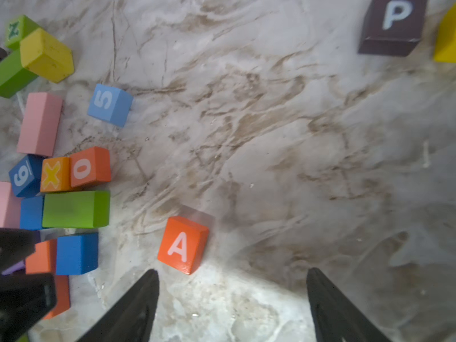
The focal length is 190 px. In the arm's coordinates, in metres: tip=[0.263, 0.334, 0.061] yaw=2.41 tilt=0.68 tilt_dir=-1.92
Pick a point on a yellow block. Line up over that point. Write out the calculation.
Yellow block: pixel (46, 56)
Where the gripper would land: (252, 256)
Gap right in the picture ≈ -0.192 m
Gap up in the picture ≈ 0.162 m
Picture right, in the arm's axes = (cos(yaw), sin(yaw)) = (cos(2.41), sin(2.41)) = (-0.744, 0.668)
Picture up, in the arm's axes = (-sin(yaw), cos(yaw)) = (-0.668, -0.744)
Move = gap right × picture right + gap up × picture up = -0.192 × (-0.744, 0.668) + 0.162 × (-0.668, -0.744) = (0.035, -0.249) m
New position = tip + move = (0.263, 0.334) + (0.035, -0.249) = (0.298, 0.085) m
Length of the move = √(0.035² + (-0.249)²) = 0.251 m
Lined up to begin with (within 0.02 m)? 0.251 ≥ 0.02, so no
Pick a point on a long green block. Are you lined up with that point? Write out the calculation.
Long green block: pixel (78, 209)
Where the gripper would land: (252, 256)
Gap right in the picture ≈ -0.146 m
Gap up in the picture ≈ 0.028 m
Picture right, in the arm's axes = (cos(yaw), sin(yaw)) = (cos(2.41), sin(2.41)) = (-0.744, 0.668)
Picture up, in the arm's axes = (-sin(yaw), cos(yaw)) = (-0.668, -0.744)
Move = gap right × picture right + gap up × picture up = -0.146 × (-0.744, 0.668) + 0.028 × (-0.668, -0.744) = (0.090, -0.118) m
New position = tip + move = (0.263, 0.334) + (0.090, -0.118) = (0.353, 0.216) m
Length of the move = √(0.090² + (-0.118)²) = 0.148 m
Lined up (within 0.02 m)? 0.148 ≥ 0.02, so no
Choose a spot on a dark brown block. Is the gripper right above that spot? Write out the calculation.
Dark brown block: pixel (394, 18)
Where the gripper would land: (252, 256)
Gap right in the picture ≈ 0.093 m
Gap up in the picture ≈ 0.142 m
Picture right, in the arm's axes = (cos(yaw), sin(yaw)) = (cos(2.41), sin(2.41)) = (-0.744, 0.668)
Picture up, in the arm's axes = (-sin(yaw), cos(yaw)) = (-0.668, -0.744)
Move = gap right × picture right + gap up × picture up = 0.093 × (-0.744, 0.668) + 0.142 × (-0.668, -0.744) = (-0.164, -0.044) m
New position = tip + move = (0.263, 0.334) + (-0.164, -0.044) = (0.099, 0.290) m
Length of the move = √((-0.164)² + (-0.044)²) = 0.170 m
Lined up (within 0.02 m)? 0.170 ≥ 0.02, so no
